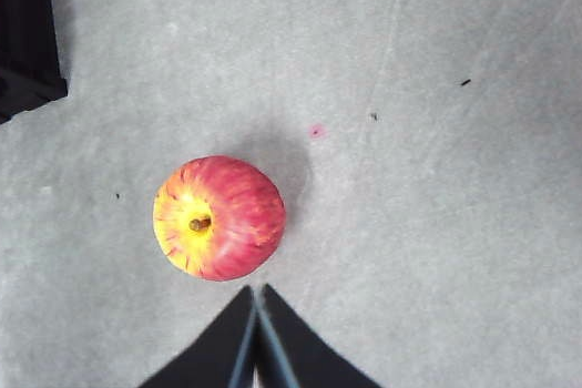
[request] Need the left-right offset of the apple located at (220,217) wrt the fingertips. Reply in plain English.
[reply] The horizontal offset in the image from the tool tip to the apple located at (220,217) is 2 centimeters to the left.
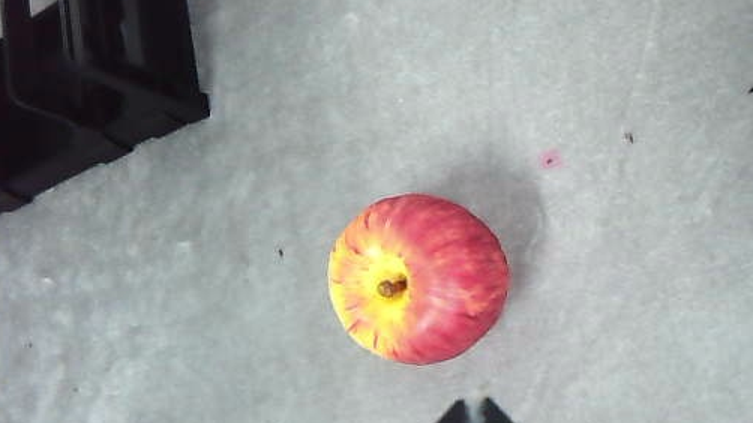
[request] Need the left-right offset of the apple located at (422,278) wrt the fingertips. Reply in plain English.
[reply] The horizontal offset in the image from the tool tip to the apple located at (422,278) is 2 centimeters to the left.
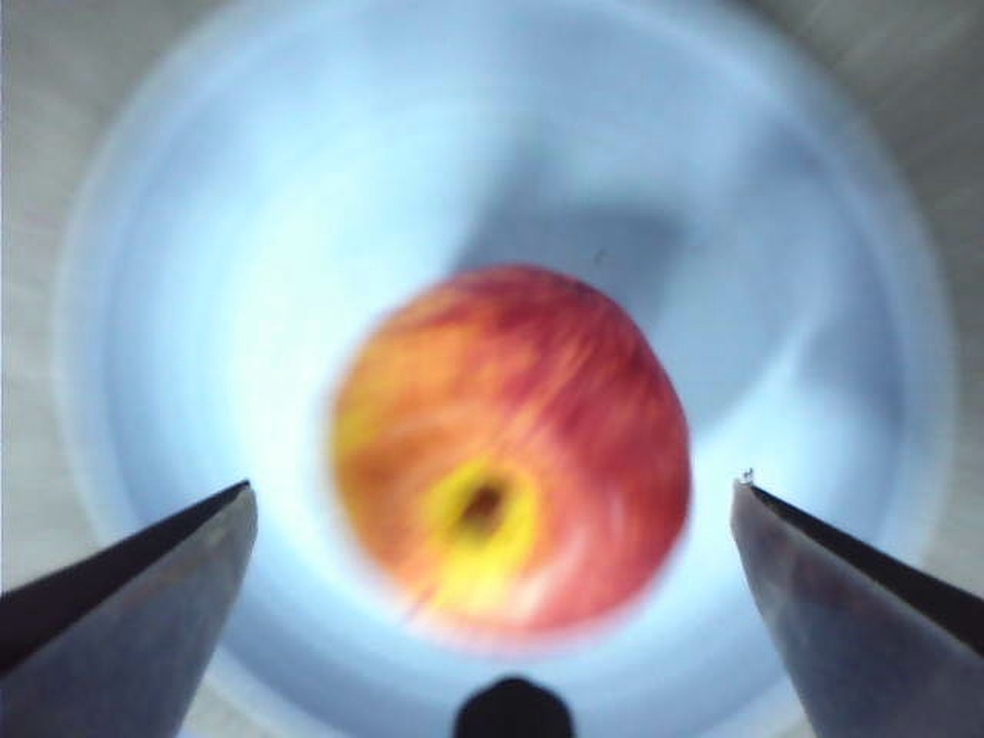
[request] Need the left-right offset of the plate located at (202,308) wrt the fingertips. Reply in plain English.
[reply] The horizontal offset in the image from the tool tip to the plate located at (202,308) is 8 centimeters to the left.
